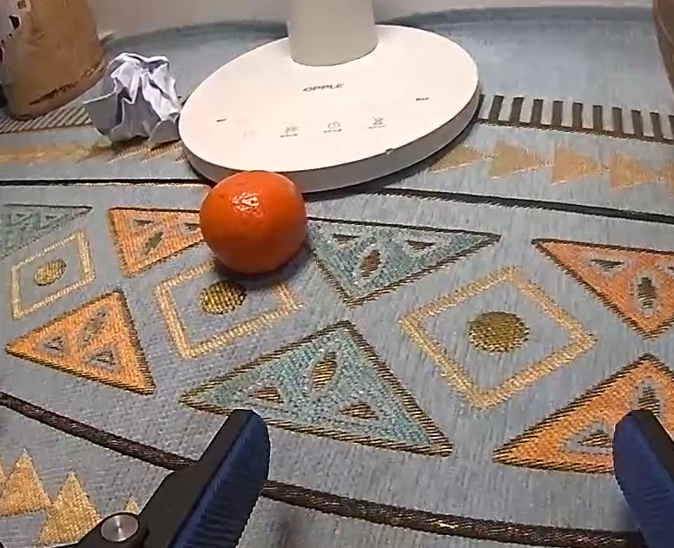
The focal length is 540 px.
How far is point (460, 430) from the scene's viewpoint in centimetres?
14.5

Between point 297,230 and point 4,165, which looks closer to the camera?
point 297,230

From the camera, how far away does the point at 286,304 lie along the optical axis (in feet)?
0.62

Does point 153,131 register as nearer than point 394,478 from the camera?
No

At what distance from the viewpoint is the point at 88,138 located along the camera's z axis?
0.32m

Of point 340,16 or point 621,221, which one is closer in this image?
point 621,221

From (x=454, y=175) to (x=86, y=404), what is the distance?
0.570ft

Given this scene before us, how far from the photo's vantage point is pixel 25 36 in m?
0.32

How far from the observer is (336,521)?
0.13 m

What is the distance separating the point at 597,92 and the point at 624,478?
227mm

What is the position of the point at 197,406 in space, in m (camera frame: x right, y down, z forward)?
(-0.046, 0.042, 0.167)

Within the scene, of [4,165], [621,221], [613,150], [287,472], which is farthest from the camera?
[4,165]

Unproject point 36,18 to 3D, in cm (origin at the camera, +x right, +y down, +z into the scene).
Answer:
(-23.1, -18.2, 31.7)

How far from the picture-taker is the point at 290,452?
0.492ft

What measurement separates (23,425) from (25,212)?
148 millimetres

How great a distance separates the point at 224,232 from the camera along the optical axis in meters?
0.19

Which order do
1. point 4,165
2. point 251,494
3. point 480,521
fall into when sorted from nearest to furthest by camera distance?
point 251,494, point 480,521, point 4,165

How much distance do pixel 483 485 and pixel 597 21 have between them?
11.37 inches

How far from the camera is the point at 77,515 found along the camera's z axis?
0.14 meters

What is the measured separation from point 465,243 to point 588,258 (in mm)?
46

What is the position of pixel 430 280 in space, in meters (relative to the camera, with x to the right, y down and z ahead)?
(0.033, 0.002, 0.185)

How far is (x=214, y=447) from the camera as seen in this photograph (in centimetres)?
10.1

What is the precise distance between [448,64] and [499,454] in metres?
0.20
